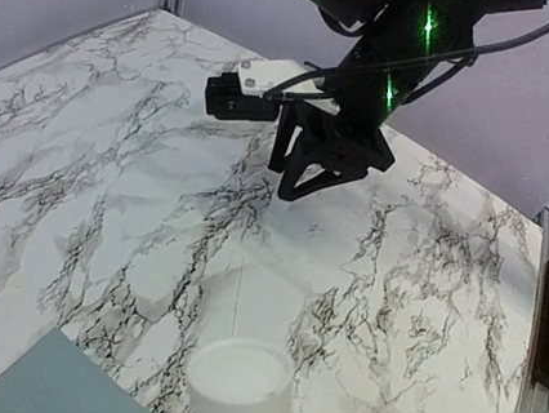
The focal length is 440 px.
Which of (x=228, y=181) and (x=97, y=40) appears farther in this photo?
(x=97, y=40)

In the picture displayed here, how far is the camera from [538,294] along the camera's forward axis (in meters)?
0.447

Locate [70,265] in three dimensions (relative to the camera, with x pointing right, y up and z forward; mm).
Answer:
(-165, -47, 323)

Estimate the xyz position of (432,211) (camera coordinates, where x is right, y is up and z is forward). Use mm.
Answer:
(186, -4, 491)

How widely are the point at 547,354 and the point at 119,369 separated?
0.414 metres

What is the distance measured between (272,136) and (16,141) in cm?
28.8

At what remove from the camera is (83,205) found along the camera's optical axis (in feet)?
1.202

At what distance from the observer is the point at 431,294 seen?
40.3 centimetres

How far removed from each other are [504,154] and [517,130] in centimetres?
4.2

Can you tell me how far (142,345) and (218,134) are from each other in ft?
0.856

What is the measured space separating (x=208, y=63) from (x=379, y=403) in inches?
18.91

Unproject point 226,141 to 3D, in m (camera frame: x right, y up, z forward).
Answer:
(-0.053, 0.072, 0.478)

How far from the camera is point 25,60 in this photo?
0.499 metres

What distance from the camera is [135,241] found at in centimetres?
35.7

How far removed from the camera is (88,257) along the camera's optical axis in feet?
1.092

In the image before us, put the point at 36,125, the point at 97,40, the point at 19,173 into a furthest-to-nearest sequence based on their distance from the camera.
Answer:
1. the point at 97,40
2. the point at 36,125
3. the point at 19,173

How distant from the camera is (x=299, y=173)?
355 mm

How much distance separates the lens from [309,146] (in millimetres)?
332

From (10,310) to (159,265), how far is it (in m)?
0.127

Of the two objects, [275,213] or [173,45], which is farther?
[173,45]

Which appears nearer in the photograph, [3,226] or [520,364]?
[3,226]

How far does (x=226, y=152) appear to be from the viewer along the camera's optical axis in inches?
18.23

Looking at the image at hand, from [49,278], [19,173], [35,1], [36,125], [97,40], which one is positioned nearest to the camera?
[49,278]
